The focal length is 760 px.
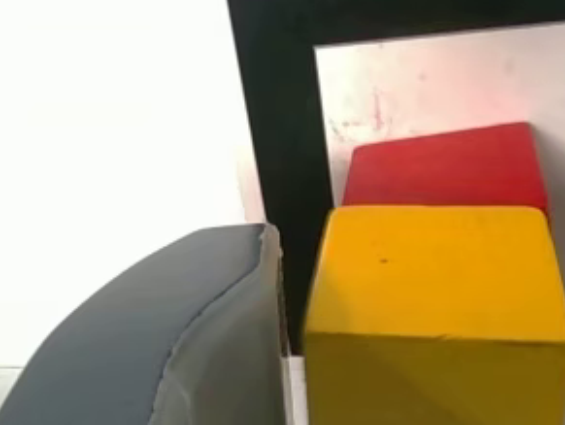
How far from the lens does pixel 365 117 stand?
0.588 feet

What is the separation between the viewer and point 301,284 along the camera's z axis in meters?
0.204

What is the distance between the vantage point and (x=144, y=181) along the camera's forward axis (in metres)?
0.197

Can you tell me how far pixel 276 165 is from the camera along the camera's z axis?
18.9 centimetres

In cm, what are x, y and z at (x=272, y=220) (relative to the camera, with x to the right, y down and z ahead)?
(-0.3, 0.2, 19.6)

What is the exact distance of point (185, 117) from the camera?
0.612ft

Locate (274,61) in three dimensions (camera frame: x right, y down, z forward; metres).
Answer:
(-0.002, -0.034, 0.176)

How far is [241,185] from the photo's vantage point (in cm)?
19.3

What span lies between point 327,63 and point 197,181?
0.045 meters

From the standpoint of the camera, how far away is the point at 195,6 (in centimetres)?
17.3

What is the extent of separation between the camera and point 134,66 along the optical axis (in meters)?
0.182

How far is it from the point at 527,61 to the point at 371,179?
0.137ft

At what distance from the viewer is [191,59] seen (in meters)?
0.179

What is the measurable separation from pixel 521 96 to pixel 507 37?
0.013 m

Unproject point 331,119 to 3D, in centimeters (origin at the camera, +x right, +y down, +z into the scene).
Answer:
(1.1, -2.1, 18.1)

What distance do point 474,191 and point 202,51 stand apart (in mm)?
70
